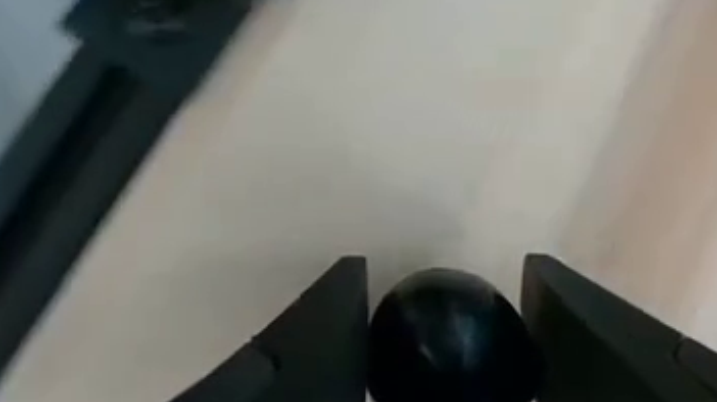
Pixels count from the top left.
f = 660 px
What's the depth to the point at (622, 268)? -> 0.119 metres
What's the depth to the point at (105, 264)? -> 0.113 metres
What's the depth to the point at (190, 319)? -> 0.113 metres
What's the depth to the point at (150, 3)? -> 0.113 metres
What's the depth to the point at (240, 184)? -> 0.116 metres
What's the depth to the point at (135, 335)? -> 0.112 metres
